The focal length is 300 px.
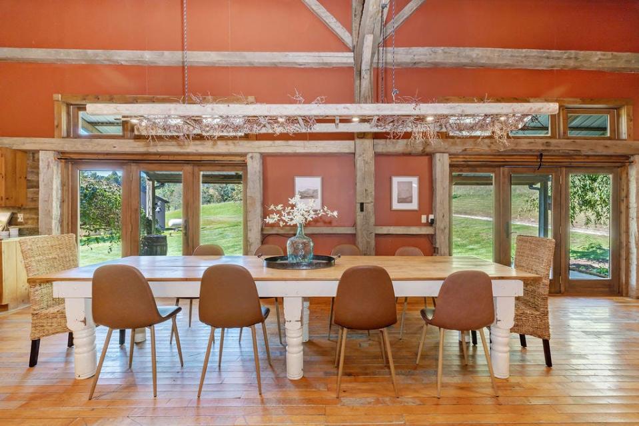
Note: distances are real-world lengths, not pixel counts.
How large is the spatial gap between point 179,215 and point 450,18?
5326 mm

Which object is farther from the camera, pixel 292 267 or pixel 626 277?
pixel 626 277

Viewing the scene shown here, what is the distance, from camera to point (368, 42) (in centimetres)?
377

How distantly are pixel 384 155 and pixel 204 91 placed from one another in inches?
119

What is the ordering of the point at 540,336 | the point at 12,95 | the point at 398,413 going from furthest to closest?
the point at 12,95 > the point at 540,336 > the point at 398,413

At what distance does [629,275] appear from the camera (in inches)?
192

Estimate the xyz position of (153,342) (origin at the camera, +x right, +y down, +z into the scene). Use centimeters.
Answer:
(-122, 95, 224)

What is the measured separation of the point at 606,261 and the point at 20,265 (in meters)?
9.03

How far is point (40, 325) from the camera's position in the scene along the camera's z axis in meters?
2.69

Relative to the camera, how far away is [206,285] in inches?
85.7

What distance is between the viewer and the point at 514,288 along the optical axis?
243 cm

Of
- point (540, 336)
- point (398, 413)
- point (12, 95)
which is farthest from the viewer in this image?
point (12, 95)

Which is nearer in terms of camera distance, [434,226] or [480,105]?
[480,105]

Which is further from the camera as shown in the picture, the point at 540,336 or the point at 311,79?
the point at 311,79

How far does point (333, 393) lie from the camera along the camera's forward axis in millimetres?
2254

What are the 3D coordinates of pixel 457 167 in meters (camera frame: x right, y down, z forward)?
(2.27, -0.75, 5.00)

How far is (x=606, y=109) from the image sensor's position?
4984 mm

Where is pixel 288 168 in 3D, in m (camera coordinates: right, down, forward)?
(-0.50, -0.72, 4.88)

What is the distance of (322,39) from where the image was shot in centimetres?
477

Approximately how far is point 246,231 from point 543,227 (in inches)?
194

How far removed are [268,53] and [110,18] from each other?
2.49m

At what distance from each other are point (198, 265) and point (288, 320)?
1.09m

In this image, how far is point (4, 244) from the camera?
3.98 metres
